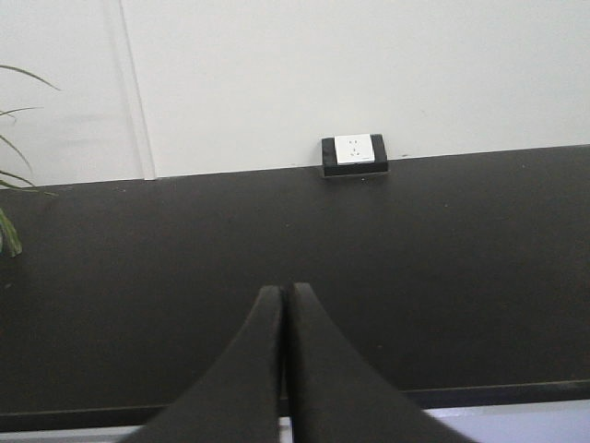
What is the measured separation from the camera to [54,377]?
49.6cm

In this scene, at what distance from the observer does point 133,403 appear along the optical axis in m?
0.451

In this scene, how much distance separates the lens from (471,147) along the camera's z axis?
110.7cm

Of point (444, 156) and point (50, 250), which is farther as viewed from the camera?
point (444, 156)

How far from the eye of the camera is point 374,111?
1.080 m

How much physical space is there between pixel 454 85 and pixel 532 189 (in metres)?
0.318

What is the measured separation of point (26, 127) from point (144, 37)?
37.0 cm

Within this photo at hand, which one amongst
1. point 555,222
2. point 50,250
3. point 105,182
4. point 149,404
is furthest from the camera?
point 105,182

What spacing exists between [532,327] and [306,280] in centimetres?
27.6

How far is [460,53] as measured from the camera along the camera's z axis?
1025 mm

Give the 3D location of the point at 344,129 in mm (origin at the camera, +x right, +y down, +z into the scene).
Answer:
(146, -174, 1098)

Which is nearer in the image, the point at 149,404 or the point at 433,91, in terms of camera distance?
the point at 149,404

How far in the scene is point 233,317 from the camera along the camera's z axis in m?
0.570

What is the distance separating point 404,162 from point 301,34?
0.382 metres

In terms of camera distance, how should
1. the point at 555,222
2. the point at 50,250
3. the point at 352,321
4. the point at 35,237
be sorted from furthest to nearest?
1. the point at 35,237
2. the point at 50,250
3. the point at 555,222
4. the point at 352,321

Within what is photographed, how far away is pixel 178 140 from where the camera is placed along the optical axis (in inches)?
43.75

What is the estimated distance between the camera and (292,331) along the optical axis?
3.79 inches

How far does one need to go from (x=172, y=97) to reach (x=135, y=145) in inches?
5.99

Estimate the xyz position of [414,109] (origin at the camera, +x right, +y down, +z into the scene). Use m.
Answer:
(0.308, -0.218, 1.076)

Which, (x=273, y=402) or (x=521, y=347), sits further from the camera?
(x=521, y=347)

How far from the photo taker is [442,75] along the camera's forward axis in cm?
104.4

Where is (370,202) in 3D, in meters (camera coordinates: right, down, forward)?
(0.167, 0.002, 0.877)

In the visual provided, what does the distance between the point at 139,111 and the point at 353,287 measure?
72.2 centimetres
